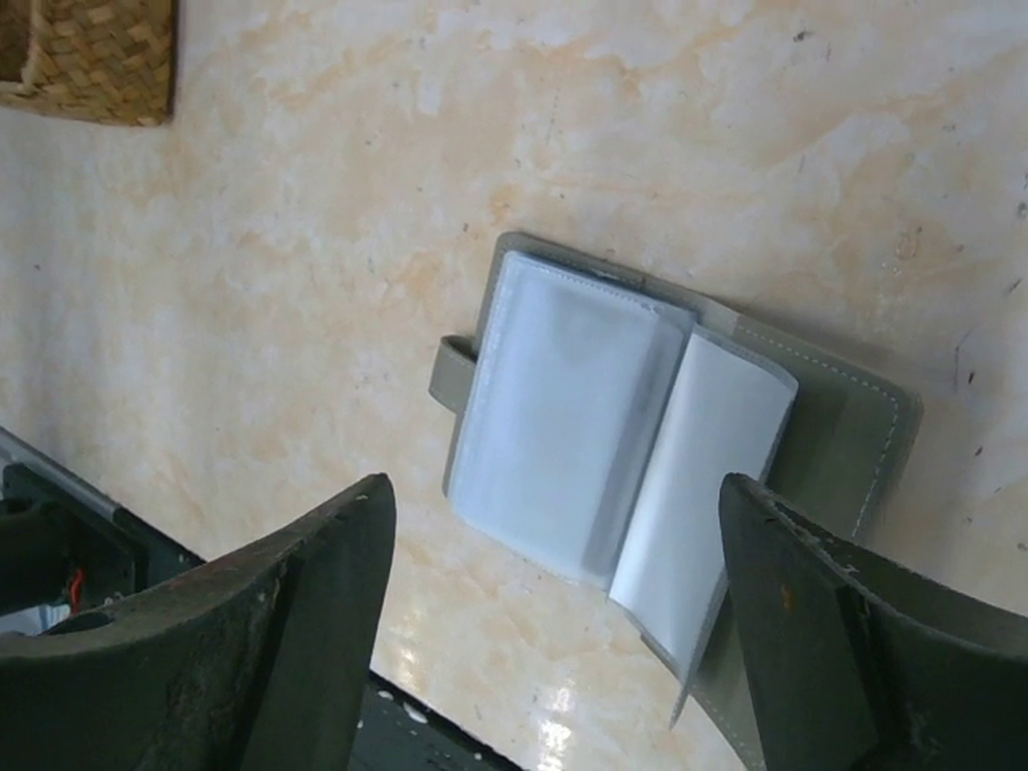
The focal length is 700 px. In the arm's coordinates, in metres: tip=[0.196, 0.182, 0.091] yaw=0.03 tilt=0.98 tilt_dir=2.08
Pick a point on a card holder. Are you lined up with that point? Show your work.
Card holder: pixel (852, 426)
Spot straight below the gripper: (676, 456)
Gap right in the picture ~ 0.050 m
Gap up in the picture ~ 0.012 m
Picture right, in the arm's axes = (cos(yaw), sin(yaw)) = (cos(0.03), sin(0.03)) = (1.000, 0.030)
Picture up, in the arm's axes = (-sin(yaw), cos(yaw)) = (-0.030, 1.000)
Move = gap right * picture right + gap up * picture up = 0.050 * (1.000, 0.030) + 0.012 * (-0.030, 1.000) = (0.050, 0.013) m
Goal = tip + move = (0.196, 0.182) + (0.050, 0.013) = (0.246, 0.195) m
Length of the move = sqrt(0.050**2 + 0.013**2) = 0.052 m
Lined up (within 0.02 m)? 0.052 >= 0.02, so no
